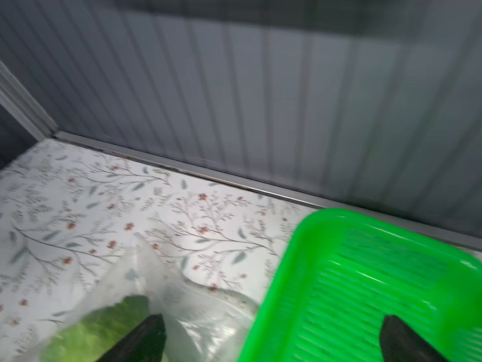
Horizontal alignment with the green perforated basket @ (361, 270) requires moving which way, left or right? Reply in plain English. Easy: right.
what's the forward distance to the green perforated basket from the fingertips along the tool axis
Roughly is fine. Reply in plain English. Close to 21 cm.
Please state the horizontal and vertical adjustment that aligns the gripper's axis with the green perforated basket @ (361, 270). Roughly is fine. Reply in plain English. Shift 14 cm right and 17 cm down.
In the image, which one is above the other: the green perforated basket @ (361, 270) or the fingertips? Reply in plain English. In the image, the green perforated basket @ (361, 270) is above the fingertips.
